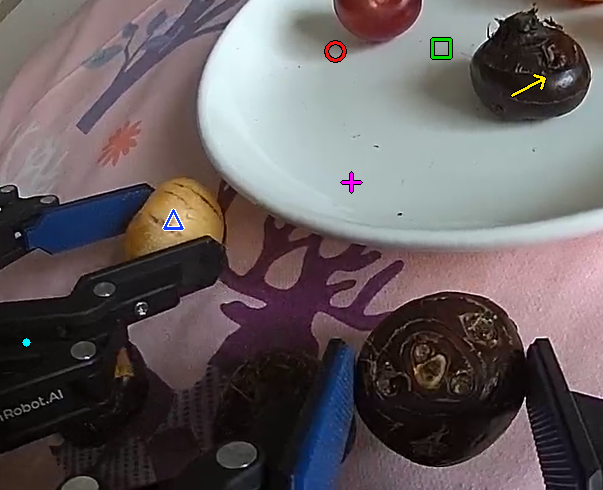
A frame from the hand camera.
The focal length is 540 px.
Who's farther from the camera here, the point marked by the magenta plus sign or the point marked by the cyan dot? the point marked by the magenta plus sign
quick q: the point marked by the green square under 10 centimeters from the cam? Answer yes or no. no
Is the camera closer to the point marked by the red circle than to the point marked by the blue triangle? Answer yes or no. no
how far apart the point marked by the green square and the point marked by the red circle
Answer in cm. 5.4 centimeters
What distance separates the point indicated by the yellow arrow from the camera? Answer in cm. 16.0 centimeters
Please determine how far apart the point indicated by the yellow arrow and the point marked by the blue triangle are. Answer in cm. 13.6 centimeters
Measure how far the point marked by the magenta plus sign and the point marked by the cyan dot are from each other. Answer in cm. 12.2 centimeters
